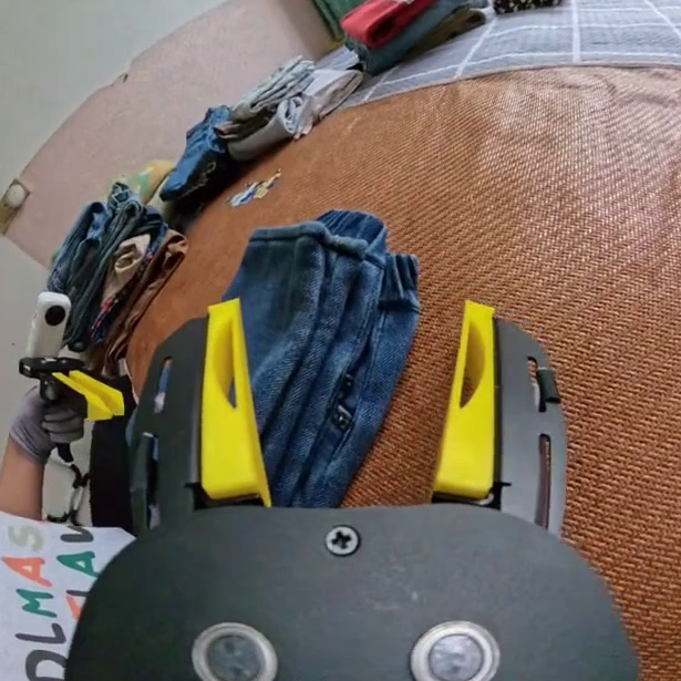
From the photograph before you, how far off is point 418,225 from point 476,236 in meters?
0.07

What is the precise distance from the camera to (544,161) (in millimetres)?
227

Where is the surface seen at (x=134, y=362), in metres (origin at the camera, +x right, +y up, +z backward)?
(-0.417, -0.053, -0.562)

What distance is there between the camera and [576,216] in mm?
189

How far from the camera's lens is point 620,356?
5.48 inches

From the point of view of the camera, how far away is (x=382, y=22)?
1.524ft

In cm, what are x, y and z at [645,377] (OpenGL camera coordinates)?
(17.4, -2.7, -12.6)

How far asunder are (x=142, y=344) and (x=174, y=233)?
274 mm

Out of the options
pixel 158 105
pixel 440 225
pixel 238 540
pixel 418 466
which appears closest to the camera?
pixel 238 540

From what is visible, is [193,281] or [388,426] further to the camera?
[193,281]

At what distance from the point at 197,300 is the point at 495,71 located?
0.61 meters

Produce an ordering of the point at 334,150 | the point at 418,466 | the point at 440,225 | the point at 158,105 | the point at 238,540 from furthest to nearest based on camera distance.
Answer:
the point at 158,105, the point at 334,150, the point at 440,225, the point at 418,466, the point at 238,540

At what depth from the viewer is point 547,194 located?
21.2cm

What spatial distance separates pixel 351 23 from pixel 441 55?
32.9 cm

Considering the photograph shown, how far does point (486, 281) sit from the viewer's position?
0.21 meters

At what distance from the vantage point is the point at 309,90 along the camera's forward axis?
636 millimetres

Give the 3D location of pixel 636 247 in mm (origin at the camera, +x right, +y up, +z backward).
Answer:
(209, 60, -151)

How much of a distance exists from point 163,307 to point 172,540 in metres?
0.62

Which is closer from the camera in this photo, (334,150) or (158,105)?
(334,150)

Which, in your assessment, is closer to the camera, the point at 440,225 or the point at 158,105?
the point at 440,225

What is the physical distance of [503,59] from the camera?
1.126ft

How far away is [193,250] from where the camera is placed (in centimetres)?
62.2

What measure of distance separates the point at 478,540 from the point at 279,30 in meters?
2.13
